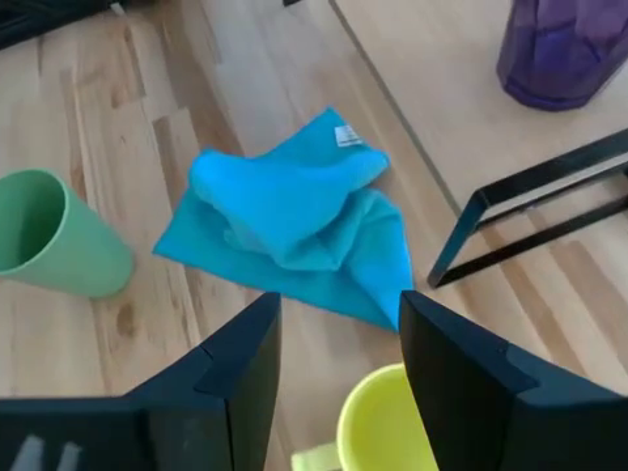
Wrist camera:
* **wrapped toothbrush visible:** nope
